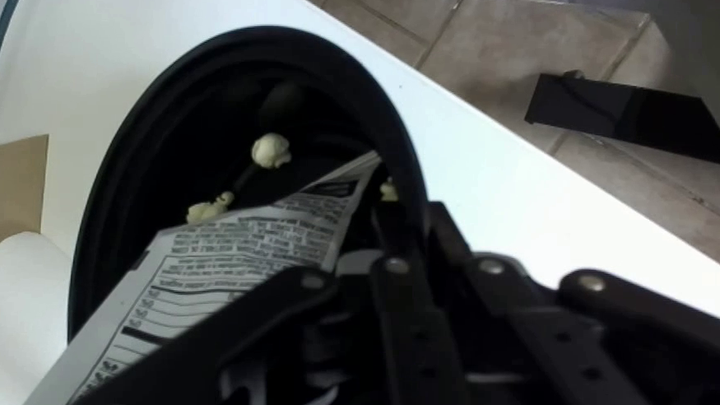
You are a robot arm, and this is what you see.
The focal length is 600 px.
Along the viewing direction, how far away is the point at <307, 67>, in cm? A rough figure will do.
Approximately 19 cm.
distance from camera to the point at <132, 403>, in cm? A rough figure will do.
Its depth is about 9 cm.
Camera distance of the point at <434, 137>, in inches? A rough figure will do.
11 in, roughly.
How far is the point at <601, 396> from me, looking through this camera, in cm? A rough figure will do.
The point at <601, 396> sits about 9 cm away.
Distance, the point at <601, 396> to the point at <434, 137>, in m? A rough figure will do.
About 0.20 m, straight-line.
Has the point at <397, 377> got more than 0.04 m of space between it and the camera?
yes
